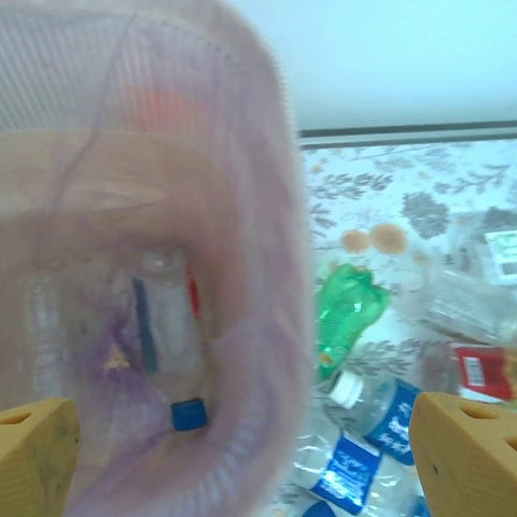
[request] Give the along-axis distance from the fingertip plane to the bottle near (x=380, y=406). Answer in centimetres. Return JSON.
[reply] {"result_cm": 20.3}
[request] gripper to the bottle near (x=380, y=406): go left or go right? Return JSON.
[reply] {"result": "right"}
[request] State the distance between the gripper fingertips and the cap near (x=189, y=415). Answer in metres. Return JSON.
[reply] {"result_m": 0.300}
